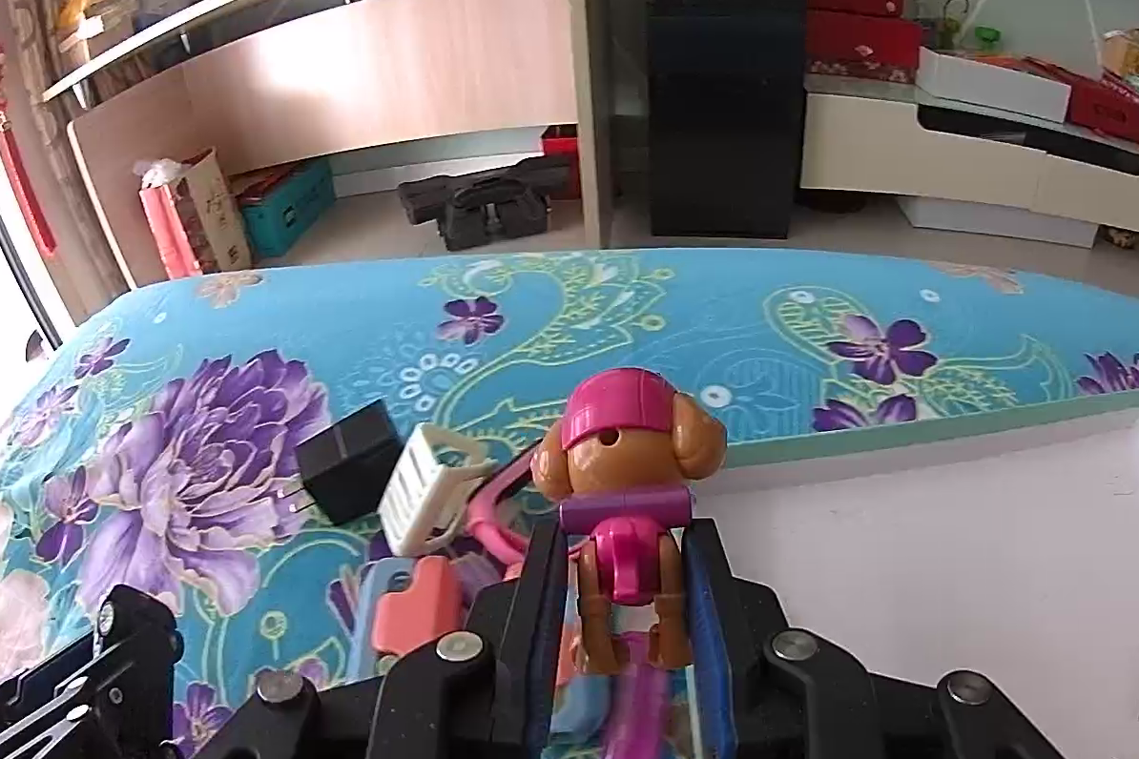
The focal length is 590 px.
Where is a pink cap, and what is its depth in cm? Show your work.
Pixel: (617, 396)
Opposite edges: (564, 414), (674, 393)
Apparent size = √((674 − 564)² + (414 − 393)²) = 112 px
Physical size ≈ 2.7 cm
Distance from the camera = focal length × physical size / apparent size = 590 × 2.7 / 112 = 14.2 cm
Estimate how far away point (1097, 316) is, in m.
0.33
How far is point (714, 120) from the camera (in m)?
1.11
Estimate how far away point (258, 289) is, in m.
0.41
